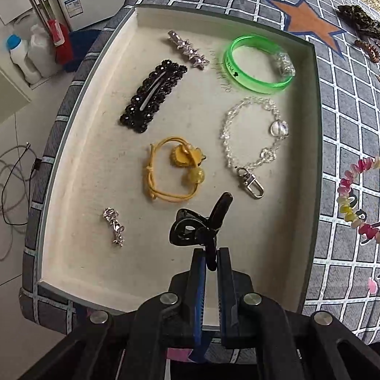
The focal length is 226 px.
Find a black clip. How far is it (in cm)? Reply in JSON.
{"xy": [200, 223], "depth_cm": 11.4}
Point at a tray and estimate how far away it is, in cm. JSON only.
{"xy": [314, 152], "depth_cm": 18.7}
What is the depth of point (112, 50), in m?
0.175
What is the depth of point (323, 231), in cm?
20.5
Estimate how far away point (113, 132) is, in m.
0.184
